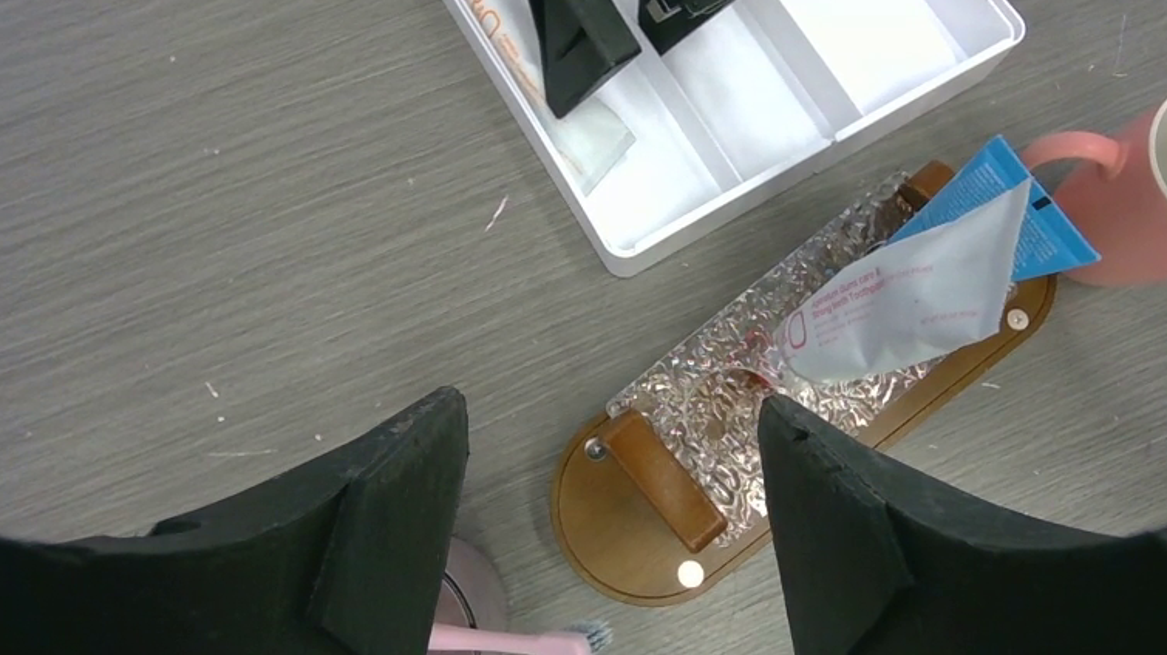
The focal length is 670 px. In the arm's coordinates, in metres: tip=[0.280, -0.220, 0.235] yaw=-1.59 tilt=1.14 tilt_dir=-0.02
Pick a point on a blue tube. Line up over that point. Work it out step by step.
Blue tube: at (1041, 209)
Going straight down, the gripper lands at: (608, 453)
Offset right in the image ~ 0.127 m
Offset up in the image ~ 0.063 m
Image right, in the arm's axes = (cos(yaw), sin(yaw)) = (cos(-1.59), sin(-1.59)) = (-0.019, -1.000)
Image up, in the arm's axes = (-sin(yaw), cos(yaw)) = (1.000, -0.019)
Move = offset right * image right + offset up * image up = 0.127 * (-0.019, -1.000) + 0.063 * (1.000, -0.019) = (0.061, -0.128) m
Target = tip + move = (0.280, -0.220) + (0.061, -0.128) = (0.341, -0.348) m
Length of the move = sqrt(0.061**2 + (-0.128)**2) = 0.142 m
Lined up to begin with (within 0.02 m)? 0.142 >= 0.02, so no
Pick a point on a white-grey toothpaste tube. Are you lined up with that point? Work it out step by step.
White-grey toothpaste tube: at (909, 302)
Going straight down, the gripper lands at: (608, 453)
Offset right in the image ~ 0.092 m
Offset up in the image ~ 0.040 m
Image right, in the arm's axes = (cos(yaw), sin(yaw)) = (cos(-1.59), sin(-1.59)) = (-0.019, -1.000)
Image up, in the arm's axes = (-sin(yaw), cos(yaw)) = (1.000, -0.019)
Move = offset right * image right + offset up * image up = 0.092 * (-0.019, -1.000) + 0.040 * (1.000, -0.019) = (0.038, -0.093) m
Target = tip + move = (0.280, -0.220) + (0.038, -0.093) = (0.318, -0.313) m
Length of the move = sqrt(0.038**2 + (-0.093)**2) = 0.100 m
Lined up (within 0.02 m)? 0.100 >= 0.02, so no
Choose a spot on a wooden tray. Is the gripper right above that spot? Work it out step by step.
Wooden tray: at (631, 549)
Going straight down, the gripper lands at: (608, 453)
Offset right in the image ~ 0.012 m
Offset up in the image ~ -0.040 m
Image right, in the arm's axes = (cos(yaw), sin(yaw)) = (cos(-1.59), sin(-1.59)) = (-0.019, -1.000)
Image up, in the arm's axes = (-sin(yaw), cos(yaw)) = (1.000, -0.019)
Move = offset right * image right + offset up * image up = 0.012 * (-0.019, -1.000) + (-0.040) * (1.000, -0.019) = (-0.040, -0.011) m
Target = tip + move = (0.280, -0.220) + (-0.040, -0.011) = (0.240, -0.231) m
Length of the move = sqrt((-0.040)**2 + (-0.011)**2) = 0.041 m
Lined up (within 0.02 m)? 0.041 >= 0.02, so no
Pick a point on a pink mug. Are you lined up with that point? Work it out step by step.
Pink mug: at (1126, 217)
Going straight down, the gripper lands at: (608, 453)
Offset right in the image ~ 0.242 m
Offset up in the image ~ 0.111 m
Image right, in the arm's axes = (cos(yaw), sin(yaw)) = (cos(-1.59), sin(-1.59)) = (-0.019, -1.000)
Image up, in the arm's axes = (-sin(yaw), cos(yaw)) = (1.000, -0.019)
Move = offset right * image right + offset up * image up = 0.242 * (-0.019, -1.000) + 0.111 * (1.000, -0.019) = (0.106, -0.244) m
Target = tip + move = (0.280, -0.220) + (0.106, -0.244) = (0.386, -0.464) m
Length of the move = sqrt(0.106**2 + (-0.244)**2) = 0.266 m
Lined up (within 0.02 m)? 0.266 >= 0.02, so no
